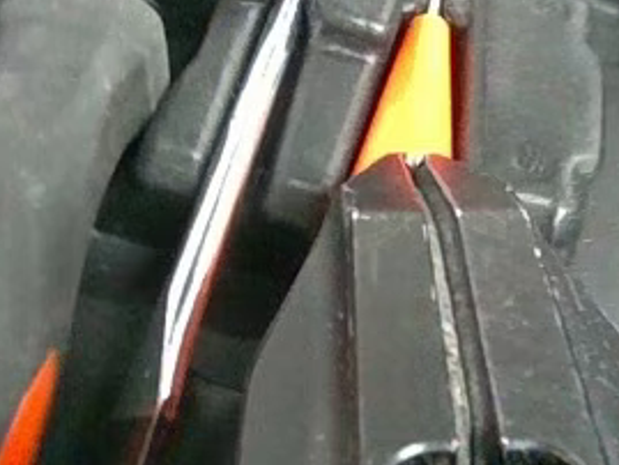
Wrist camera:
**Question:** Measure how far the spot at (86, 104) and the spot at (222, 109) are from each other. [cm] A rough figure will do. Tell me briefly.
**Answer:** ~2 cm

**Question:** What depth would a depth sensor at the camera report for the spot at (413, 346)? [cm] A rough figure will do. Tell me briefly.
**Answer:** Maybe 6 cm.

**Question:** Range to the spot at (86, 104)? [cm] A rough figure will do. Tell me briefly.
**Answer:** Approximately 10 cm.

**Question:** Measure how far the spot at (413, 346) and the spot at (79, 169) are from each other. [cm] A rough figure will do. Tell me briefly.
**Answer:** Looks like 5 cm.

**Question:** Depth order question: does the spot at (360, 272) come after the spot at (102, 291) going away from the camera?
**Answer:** no

